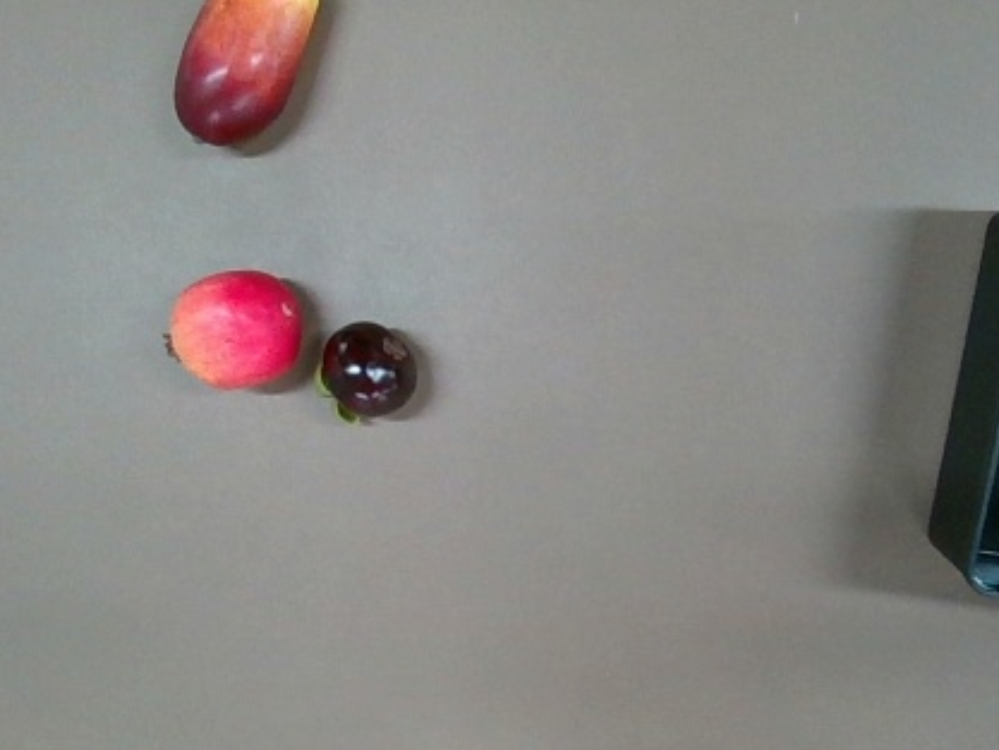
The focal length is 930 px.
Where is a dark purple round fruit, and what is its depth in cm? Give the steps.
Pixel: (367, 367)
Opposite edges: (319, 371), (415, 371)
Size in pixels = 415 - 319 = 96 px
True size ≈ 6.0 cm
Depth = focal length · true size / size in pixels = 930 · 6.0 / 96 = 58.1 cm
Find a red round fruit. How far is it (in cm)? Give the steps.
Pixel: (235, 329)
Opposite edges: (168, 330), (303, 330)
Size in pixels = 303 - 168 = 135 px
True size ≈ 8.1 cm
Depth = focal length · true size / size in pixels = 930 · 8.1 / 135 = 55.8 cm
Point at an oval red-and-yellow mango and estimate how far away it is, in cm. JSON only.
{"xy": [247, 51], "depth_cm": 55.3}
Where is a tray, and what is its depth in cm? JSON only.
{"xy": [966, 386], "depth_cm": 59.0}
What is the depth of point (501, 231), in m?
0.611
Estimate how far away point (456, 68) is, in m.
0.598
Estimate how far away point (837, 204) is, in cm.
59.9
